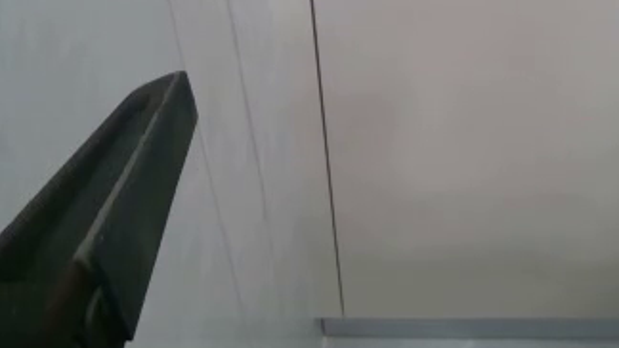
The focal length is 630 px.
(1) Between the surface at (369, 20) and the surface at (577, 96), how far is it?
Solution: 24.4 cm
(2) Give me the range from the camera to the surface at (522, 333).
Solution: 85.9 cm
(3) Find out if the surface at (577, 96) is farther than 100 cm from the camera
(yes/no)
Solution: no
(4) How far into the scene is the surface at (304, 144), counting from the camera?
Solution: 70.3 cm
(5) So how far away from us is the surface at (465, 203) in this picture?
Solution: 74.8 cm
